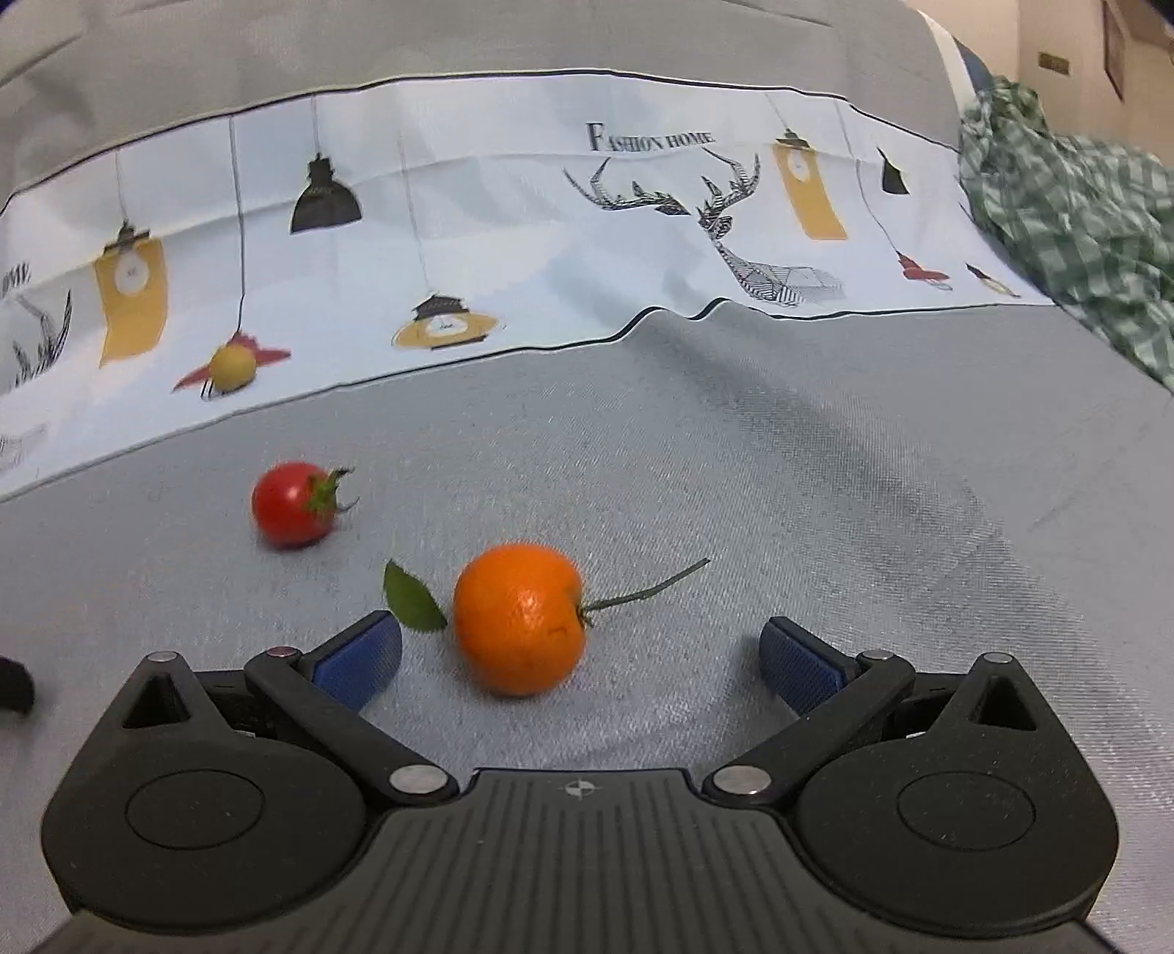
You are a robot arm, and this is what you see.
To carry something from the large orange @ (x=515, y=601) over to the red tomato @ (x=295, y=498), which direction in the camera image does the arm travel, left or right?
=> left
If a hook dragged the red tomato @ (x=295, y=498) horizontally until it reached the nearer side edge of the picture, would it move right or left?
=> left
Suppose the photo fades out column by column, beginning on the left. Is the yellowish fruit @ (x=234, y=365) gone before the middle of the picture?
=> yes
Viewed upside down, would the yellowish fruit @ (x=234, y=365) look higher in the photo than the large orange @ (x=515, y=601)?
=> no
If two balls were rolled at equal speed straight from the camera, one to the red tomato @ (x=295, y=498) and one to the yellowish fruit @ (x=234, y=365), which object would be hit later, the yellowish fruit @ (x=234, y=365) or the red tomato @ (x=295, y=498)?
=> the yellowish fruit
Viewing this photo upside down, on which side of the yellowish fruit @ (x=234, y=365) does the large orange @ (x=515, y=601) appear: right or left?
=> left
